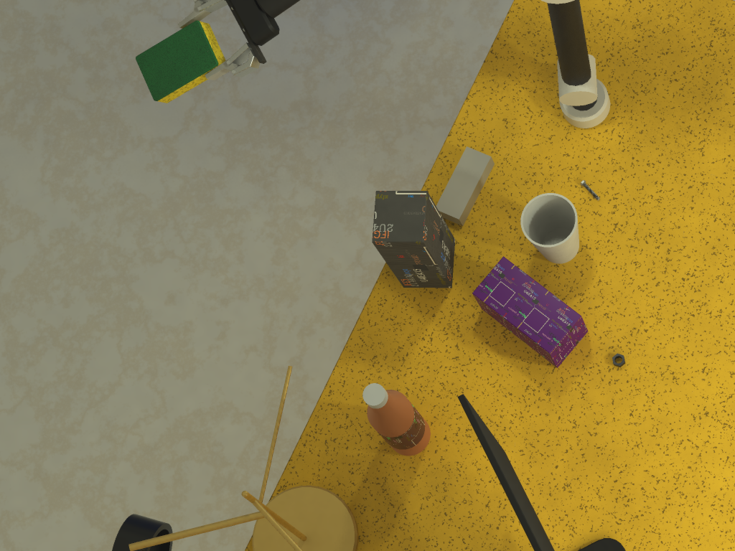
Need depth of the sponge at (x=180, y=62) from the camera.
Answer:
2.90 m from the camera.
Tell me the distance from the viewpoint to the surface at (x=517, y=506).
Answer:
Close to 2.55 m.
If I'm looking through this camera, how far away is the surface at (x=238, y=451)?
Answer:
Close to 3.85 m.
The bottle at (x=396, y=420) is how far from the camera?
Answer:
About 2.88 m from the camera.
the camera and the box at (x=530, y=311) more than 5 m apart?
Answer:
No
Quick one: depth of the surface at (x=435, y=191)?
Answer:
Roughly 3.14 m from the viewpoint.
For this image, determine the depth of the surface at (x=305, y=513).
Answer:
I'd say 3.02 m.
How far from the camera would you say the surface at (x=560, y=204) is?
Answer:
3.00 m, roughly.
